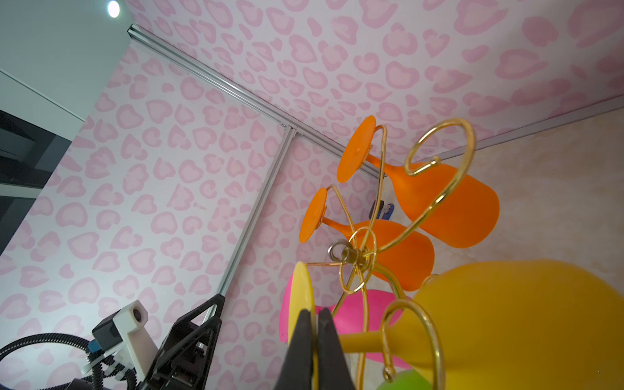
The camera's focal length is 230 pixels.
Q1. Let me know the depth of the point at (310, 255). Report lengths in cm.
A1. around 83.5 centimetres

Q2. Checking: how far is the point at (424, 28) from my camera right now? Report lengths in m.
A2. around 0.382 metres

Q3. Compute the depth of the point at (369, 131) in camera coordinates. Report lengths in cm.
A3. around 23.0 centimetres

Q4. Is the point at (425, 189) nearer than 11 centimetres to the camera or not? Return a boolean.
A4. false

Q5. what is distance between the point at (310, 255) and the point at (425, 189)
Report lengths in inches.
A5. around 25.1 inches

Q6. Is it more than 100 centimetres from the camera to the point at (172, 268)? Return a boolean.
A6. false

